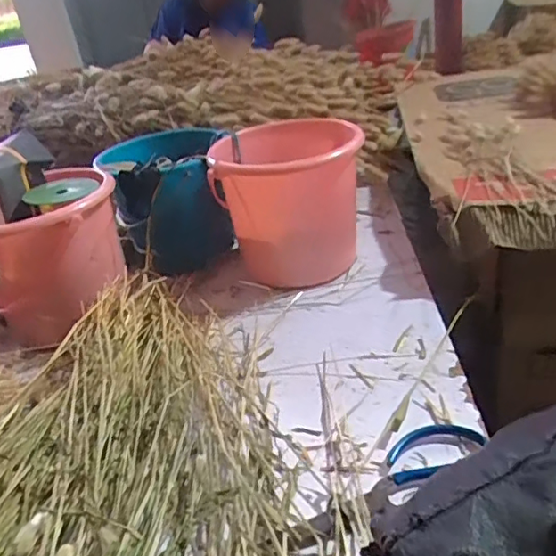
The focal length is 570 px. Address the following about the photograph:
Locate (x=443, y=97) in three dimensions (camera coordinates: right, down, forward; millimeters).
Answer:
(327, -357, 1124)

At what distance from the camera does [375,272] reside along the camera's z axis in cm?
83.4

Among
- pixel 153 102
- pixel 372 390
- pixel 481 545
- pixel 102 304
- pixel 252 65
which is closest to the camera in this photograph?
pixel 481 545

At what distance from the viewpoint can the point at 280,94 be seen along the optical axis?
40.59 inches

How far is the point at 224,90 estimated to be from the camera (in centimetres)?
106.0

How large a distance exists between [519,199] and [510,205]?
18mm

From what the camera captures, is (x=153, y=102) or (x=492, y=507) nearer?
(x=492, y=507)

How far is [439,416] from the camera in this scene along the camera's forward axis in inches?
21.98

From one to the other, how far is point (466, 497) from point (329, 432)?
27.7 centimetres

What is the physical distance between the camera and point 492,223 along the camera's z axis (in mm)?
704

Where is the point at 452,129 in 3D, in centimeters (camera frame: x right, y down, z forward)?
(30.0, -25.5, 97.9)

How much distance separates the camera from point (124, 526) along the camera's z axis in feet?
1.469

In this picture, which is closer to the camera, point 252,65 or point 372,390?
point 372,390

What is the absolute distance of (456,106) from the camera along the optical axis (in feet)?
3.487

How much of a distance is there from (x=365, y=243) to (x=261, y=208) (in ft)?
0.724

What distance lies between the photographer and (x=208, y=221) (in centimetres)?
87.1

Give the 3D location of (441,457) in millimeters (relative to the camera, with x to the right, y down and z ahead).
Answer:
(151, 166, 525)

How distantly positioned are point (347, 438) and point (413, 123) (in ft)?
2.358

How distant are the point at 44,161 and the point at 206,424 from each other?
16.81 inches

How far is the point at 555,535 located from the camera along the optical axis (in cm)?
27.6

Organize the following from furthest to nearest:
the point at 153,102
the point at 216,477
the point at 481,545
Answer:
the point at 153,102 > the point at 216,477 > the point at 481,545

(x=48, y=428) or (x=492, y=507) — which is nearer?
(x=492, y=507)

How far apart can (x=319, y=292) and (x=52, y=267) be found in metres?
0.356
